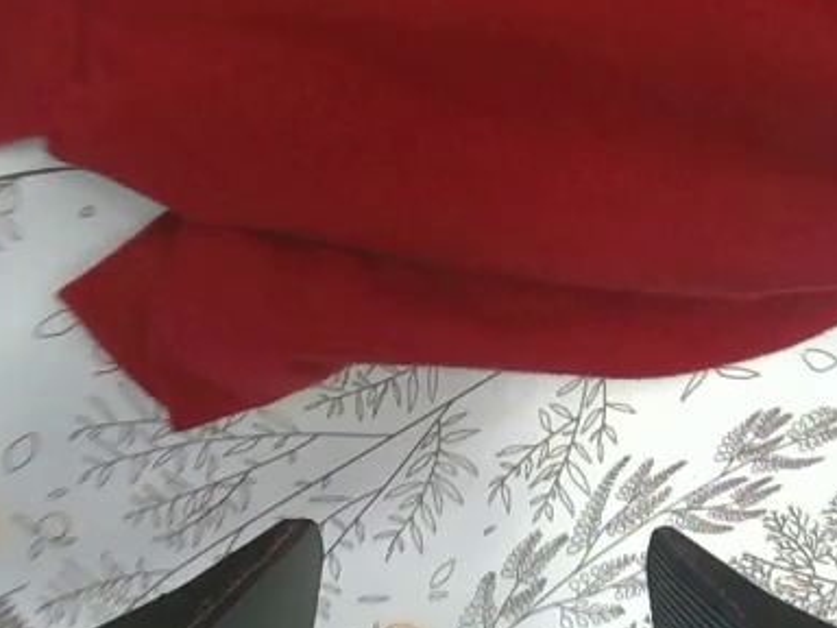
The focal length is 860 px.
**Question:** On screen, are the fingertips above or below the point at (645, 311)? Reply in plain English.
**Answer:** In the photo, the fingertips are below the point at (645, 311).

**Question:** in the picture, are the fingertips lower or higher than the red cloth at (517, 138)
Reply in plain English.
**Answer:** In the picture, the fingertips appear lower than the red cloth at (517, 138).

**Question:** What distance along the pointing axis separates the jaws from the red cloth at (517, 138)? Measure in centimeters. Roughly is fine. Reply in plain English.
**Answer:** The remaining forward travel before the fingers are even with the red cloth at (517, 138) is 7 cm.

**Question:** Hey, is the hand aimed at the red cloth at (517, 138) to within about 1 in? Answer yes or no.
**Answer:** no

